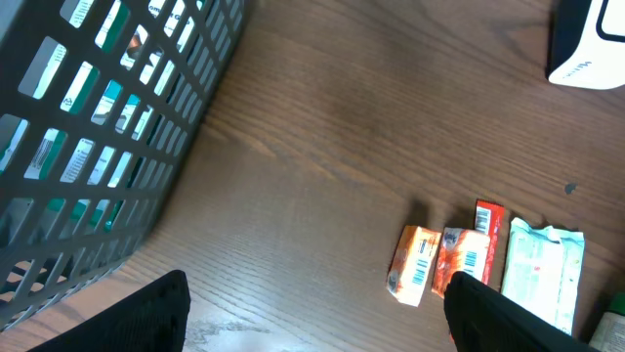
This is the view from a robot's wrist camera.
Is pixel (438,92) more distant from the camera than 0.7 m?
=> no
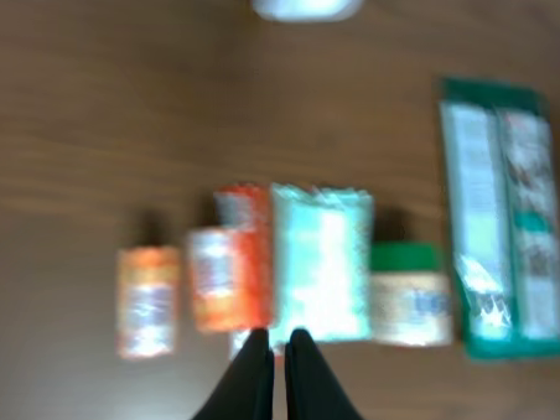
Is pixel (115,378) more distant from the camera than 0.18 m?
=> yes
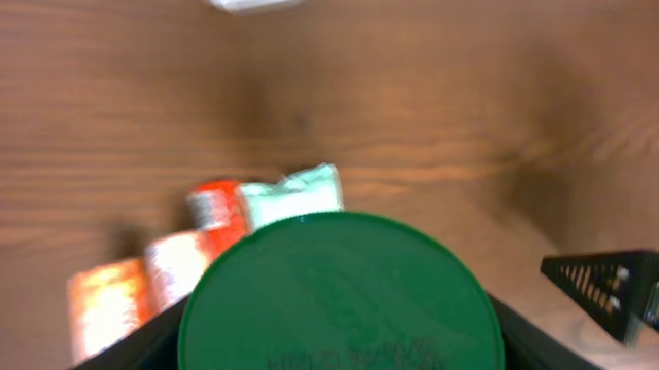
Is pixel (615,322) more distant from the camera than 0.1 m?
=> yes
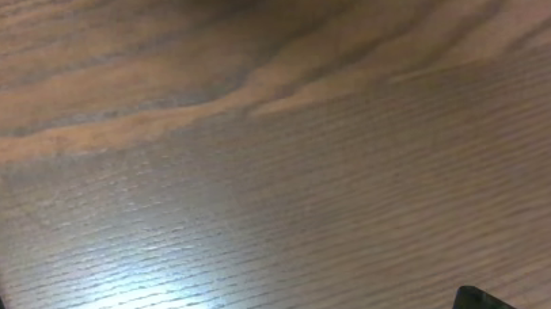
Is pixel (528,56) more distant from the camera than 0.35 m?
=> no
